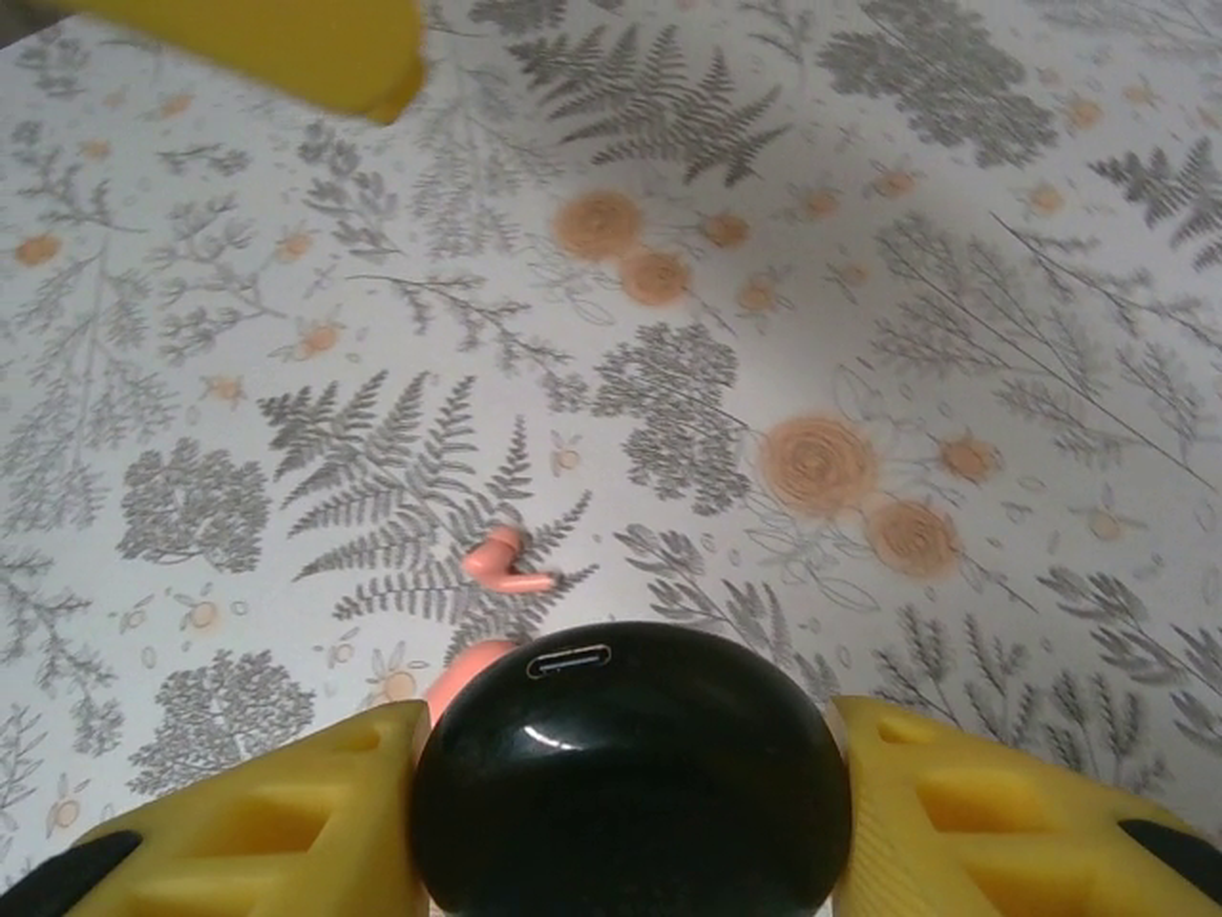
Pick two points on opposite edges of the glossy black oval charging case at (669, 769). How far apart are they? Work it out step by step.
True size: about 4.3 cm
Edges: (419, 769), (844, 769)
Apparent size = 844 - 419 = 425 px
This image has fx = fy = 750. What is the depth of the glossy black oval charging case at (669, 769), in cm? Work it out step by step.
Depth = focal length * true size / apparent size = 750 * 4.3 / 425 = 7.6 cm
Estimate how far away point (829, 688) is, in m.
0.238
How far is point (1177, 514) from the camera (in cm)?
25.2
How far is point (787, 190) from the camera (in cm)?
33.2
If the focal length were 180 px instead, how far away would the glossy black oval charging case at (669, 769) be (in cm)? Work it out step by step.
Depth = focal length * true size / apparent size = 180 * 4.3 / 425 = 1.8 cm
